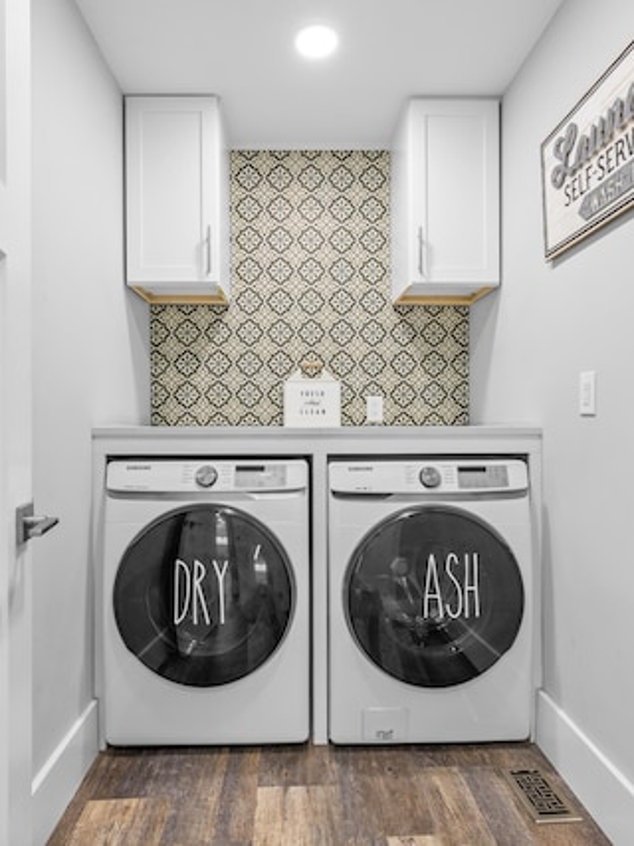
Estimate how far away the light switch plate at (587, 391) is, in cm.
167.5
